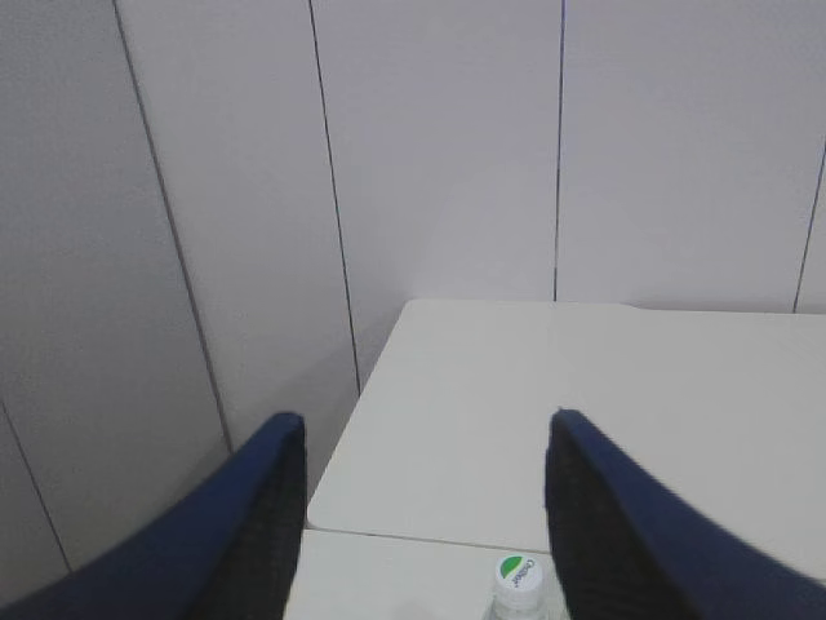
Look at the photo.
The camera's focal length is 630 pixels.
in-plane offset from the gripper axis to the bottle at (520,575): Right: 66 mm, down: 248 mm.
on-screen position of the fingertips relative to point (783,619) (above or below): Above.
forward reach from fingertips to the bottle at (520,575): 219 mm.
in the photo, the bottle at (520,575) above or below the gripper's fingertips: Below.
